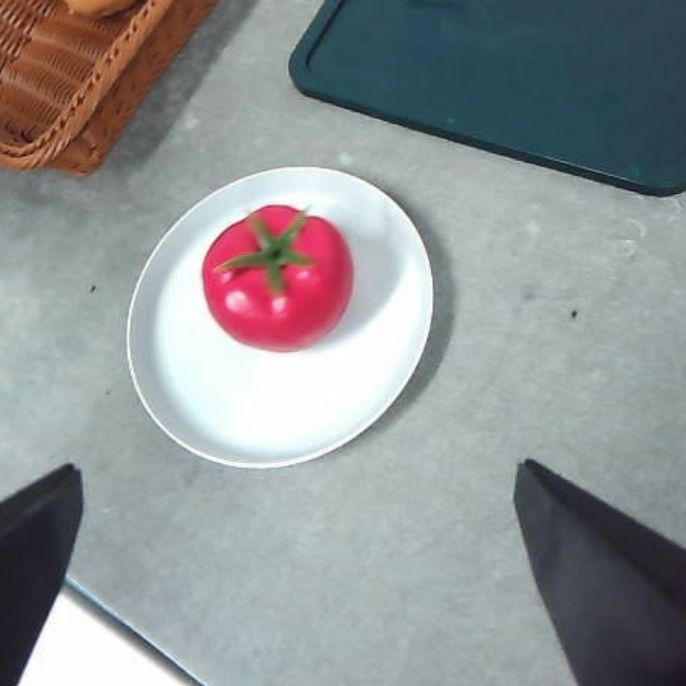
Does the tomato at pixel (278,272) lie left or right of the jaws? Format: JSON
Answer: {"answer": "left"}
Move the jaws to point at the dark tray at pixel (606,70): how far each way? (in centimeters) Format: JSON Positive means right and up.
Answer: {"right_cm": 17.7, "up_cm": 6.3}
Give the distance from the end effector fingertips to the pale round plate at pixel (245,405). (in centimeters) Format: JSON
Answer: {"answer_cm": 27.0}
How far must the jaws travel forward to reach the level of the dark tray? (in centimeters) Format: JSON
Answer: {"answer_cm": 31.8}
Tell me the along-axis distance from the gripper's tips to the tomato at pixel (278,272). (in centimeters) Format: JSON
Answer: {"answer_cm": 23.3}
